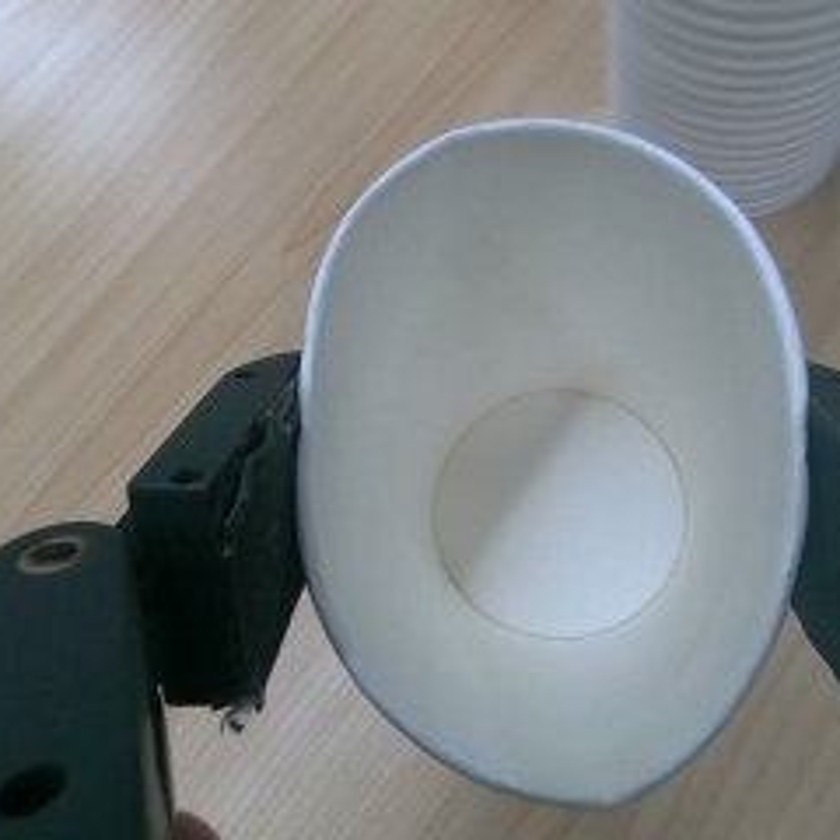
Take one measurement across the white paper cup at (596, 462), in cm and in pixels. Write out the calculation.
True span ≈ 6.3 cm
Edges: (299, 462), (803, 462)
Span in pixels = 803 - 299 = 504 px
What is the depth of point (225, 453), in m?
0.078
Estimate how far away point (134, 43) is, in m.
0.297
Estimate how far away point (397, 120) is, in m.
0.264
